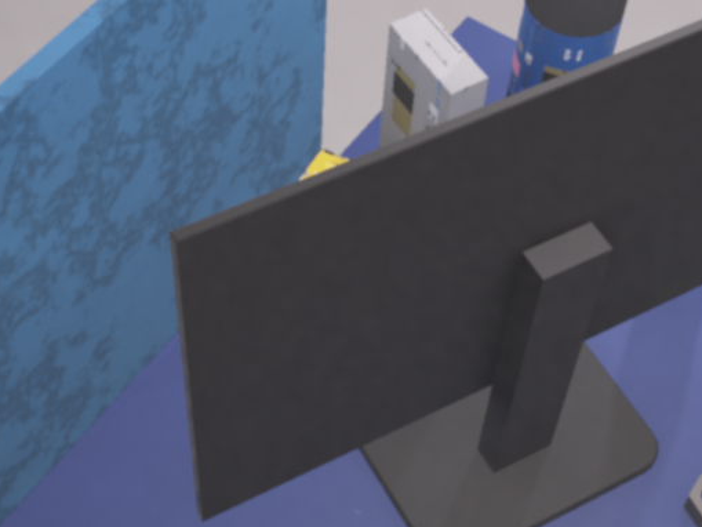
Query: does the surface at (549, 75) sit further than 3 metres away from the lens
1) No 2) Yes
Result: 1) No
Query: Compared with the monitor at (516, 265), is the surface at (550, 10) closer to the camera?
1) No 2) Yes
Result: 1) No
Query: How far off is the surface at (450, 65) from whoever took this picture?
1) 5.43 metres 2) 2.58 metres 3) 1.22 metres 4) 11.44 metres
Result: 3) 1.22 metres
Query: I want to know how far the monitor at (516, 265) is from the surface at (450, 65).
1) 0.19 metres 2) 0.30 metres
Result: 2) 0.30 metres
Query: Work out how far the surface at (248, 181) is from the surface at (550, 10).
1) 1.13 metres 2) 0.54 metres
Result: 2) 0.54 metres
